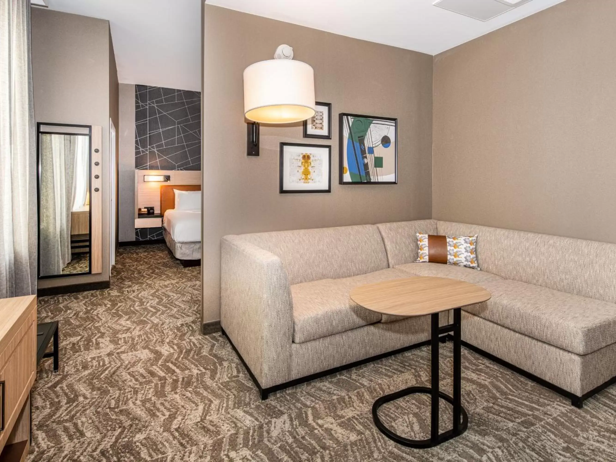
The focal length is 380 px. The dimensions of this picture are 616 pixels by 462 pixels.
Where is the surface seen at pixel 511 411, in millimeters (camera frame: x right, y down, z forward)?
(1058, 938, 1982)

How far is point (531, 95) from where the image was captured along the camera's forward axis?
307 centimetres

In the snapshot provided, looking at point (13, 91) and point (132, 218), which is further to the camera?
point (132, 218)

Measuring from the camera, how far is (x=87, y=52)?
3.98 meters

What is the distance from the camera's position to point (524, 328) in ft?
7.38

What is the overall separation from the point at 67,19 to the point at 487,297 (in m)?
4.57

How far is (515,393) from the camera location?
214 centimetres

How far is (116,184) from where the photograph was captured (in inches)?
253

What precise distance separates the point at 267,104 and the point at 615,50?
237cm

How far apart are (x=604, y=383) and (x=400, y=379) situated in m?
1.14

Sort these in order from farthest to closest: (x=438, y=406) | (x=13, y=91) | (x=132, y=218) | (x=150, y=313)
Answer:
1. (x=132, y=218)
2. (x=150, y=313)
3. (x=13, y=91)
4. (x=438, y=406)

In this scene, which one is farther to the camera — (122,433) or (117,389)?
(117,389)

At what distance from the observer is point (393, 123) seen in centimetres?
373

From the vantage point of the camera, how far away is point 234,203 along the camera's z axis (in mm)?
3102

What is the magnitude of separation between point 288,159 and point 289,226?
568 millimetres

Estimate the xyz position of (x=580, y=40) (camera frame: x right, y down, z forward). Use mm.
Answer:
(1955, -1370, 2727)

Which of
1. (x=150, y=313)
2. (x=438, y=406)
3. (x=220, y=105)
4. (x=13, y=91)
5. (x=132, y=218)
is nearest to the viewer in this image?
(x=438, y=406)

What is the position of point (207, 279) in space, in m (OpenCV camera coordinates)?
(-0.81, 0.39, 3.09)

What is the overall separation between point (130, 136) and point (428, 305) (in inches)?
264

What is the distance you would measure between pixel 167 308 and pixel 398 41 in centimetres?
333

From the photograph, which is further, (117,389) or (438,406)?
(117,389)

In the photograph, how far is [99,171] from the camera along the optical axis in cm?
412

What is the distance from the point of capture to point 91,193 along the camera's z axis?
13.4 ft
